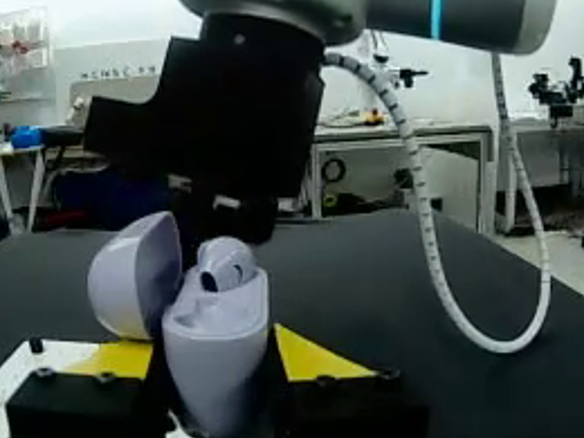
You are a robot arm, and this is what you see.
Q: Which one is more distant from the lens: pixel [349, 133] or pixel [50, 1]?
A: pixel [50, 1]
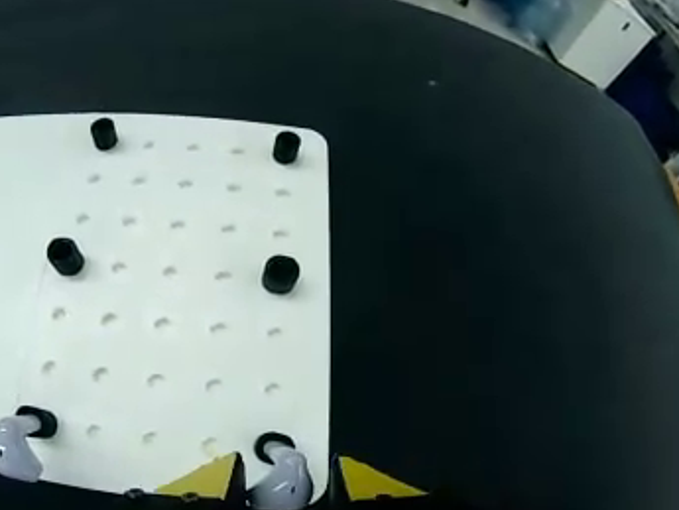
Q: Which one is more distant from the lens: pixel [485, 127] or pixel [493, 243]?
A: pixel [485, 127]
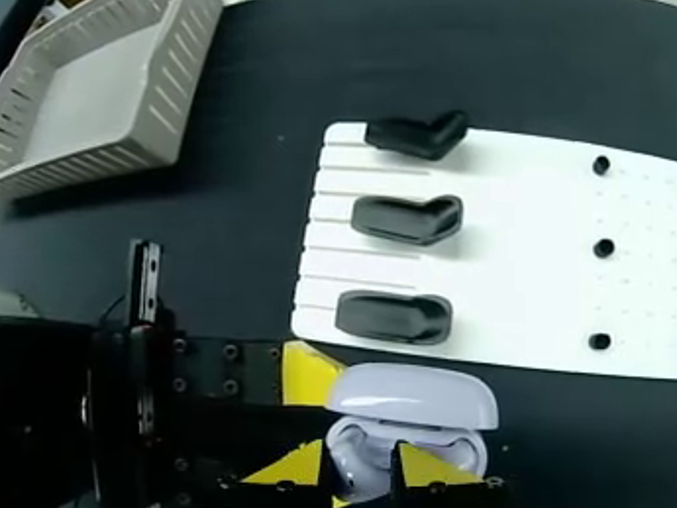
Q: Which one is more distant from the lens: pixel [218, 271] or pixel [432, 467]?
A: pixel [218, 271]
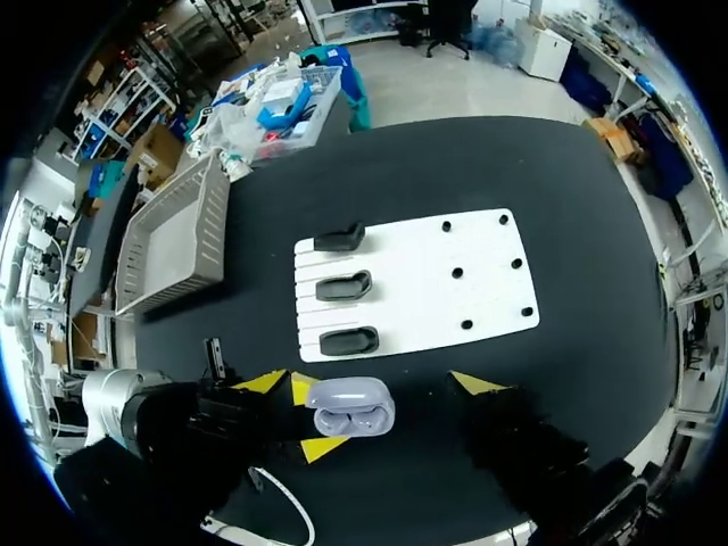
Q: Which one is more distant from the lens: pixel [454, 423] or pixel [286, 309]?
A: pixel [286, 309]
